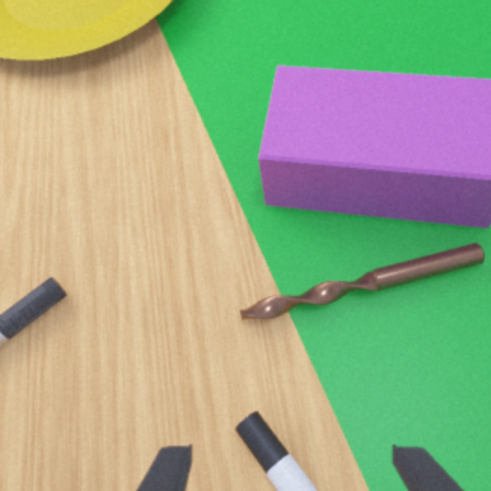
Aligning with the drill bit at (370, 281). Lateral correction? Vertical correction?
(A) left by 3.9 centimeters, down by 2.5 centimeters
(B) right by 3.9 centimeters, up by 2.5 centimeters
(C) right by 3.9 centimeters, down by 2.5 centimeters
(D) left by 3.9 centimeters, up by 2.5 centimeters
B
How do I get my jaws over to the block at (389, 145)? Need all three directions.
(A) right by 4.4 centimeters, down by 7.8 centimeters, forward by 8.7 centimeters
(B) left by 4.4 centimeters, up by 7.8 centimeters, forward by 8.7 centimeters
(C) left by 4.4 centimeters, down by 7.8 centimeters, forward by 8.7 centimeters
(D) right by 4.4 centimeters, up by 7.8 centimeters, forward by 8.7 centimeters
D
Should you shift left or right to be lined up with the battery at (11, 322)?
(A) left
(B) right
A
For the next grasp on the surface at (209, 460), shift left or shift right?
(A) right
(B) left
B
teleop check: sideways distance from claw to the surface at (52, 358)?
(A) right by 8.9 centimeters
(B) left by 8.9 centimeters
B
Distance between end-effector fingertips and the battery at (281, 467)?
(A) 7.0 centimeters
(B) 4.6 centimeters
A
I need the approach-axis distance from the fingertips to the drill bit at (370, 281).
(A) 16.0 centimeters
(B) 9.4 centimeters
B
Distance the end effector must still advance to draw even with the battery at (11, 322)?
(A) 4.7 centimeters
(B) 9.9 centimeters
(C) 20.5 centimeters
B
